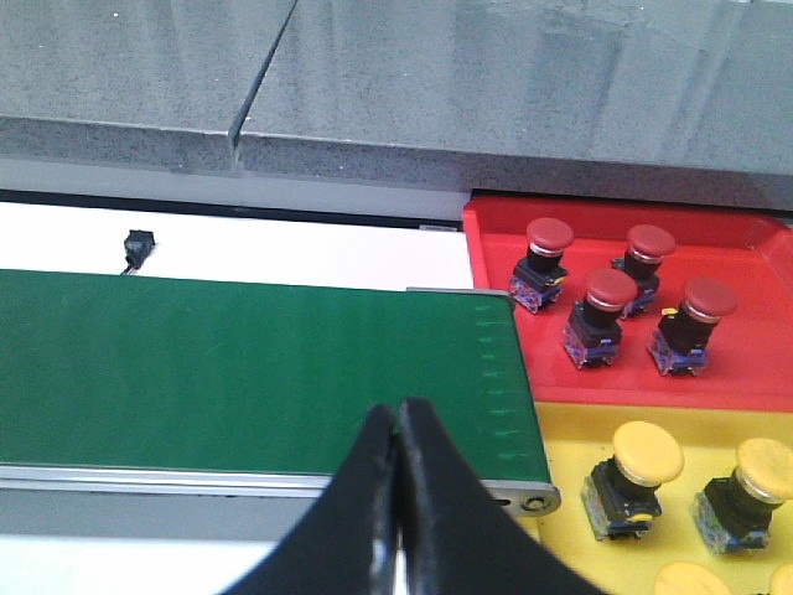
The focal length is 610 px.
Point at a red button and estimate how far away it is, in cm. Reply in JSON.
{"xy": [552, 234], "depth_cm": 48.6}
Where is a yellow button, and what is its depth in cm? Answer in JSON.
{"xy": [648, 453], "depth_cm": 33.5}
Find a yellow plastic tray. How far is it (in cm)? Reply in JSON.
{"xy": [623, 567], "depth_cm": 36.4}
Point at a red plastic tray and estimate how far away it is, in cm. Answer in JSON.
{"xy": [745, 251], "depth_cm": 61.8}
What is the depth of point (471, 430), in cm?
34.9
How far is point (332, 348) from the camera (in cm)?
38.7
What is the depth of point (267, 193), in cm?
59.6
